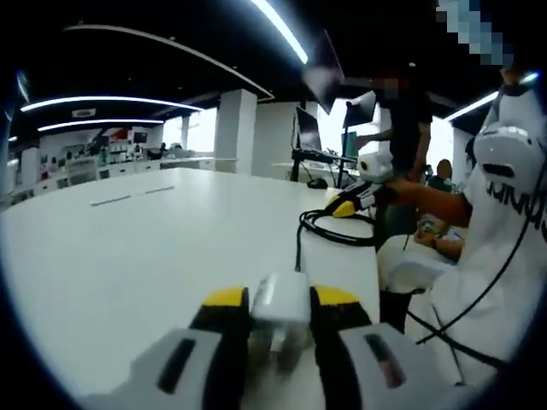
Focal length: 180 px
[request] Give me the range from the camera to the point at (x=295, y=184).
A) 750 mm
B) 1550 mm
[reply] A) 750 mm
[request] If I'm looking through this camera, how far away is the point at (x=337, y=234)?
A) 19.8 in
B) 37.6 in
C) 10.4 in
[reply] C) 10.4 in
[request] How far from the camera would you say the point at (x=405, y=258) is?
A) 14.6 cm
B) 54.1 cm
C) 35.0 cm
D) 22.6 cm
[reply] C) 35.0 cm
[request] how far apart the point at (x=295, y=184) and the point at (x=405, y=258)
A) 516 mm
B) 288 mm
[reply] A) 516 mm
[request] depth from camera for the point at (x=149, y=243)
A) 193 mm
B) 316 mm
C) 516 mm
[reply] A) 193 mm
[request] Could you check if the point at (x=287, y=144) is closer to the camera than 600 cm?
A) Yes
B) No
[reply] A) Yes
